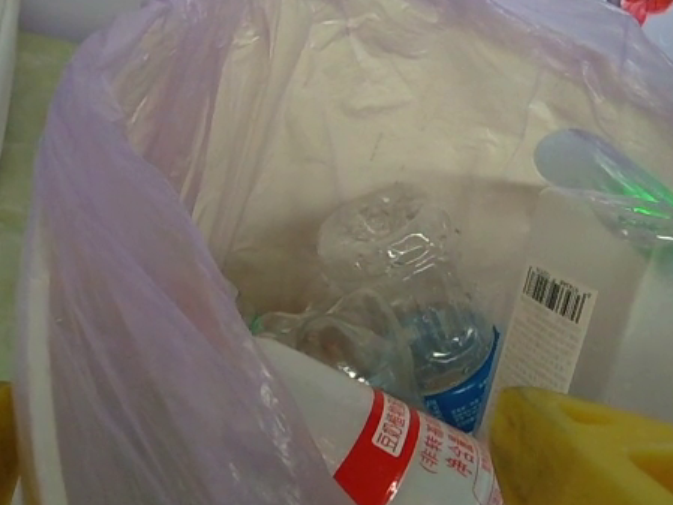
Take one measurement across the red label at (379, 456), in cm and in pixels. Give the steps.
Actual span ~ 1.5 cm
Endpoints: (354, 444), (405, 469)
Apparent span = sqrt((405 - 354)**2 + (469 - 444)**2) = 57 px
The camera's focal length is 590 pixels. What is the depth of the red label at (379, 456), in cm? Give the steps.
Distance = focal length * actual span / apparent span = 590 * 1.5 / 57 = 15.5 cm
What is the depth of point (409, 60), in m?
0.222
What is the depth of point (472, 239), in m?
0.266
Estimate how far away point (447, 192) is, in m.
0.260
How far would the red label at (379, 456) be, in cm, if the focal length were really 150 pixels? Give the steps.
Distance = focal length * actual span / apparent span = 150 * 1.5 / 57 = 3.9 cm
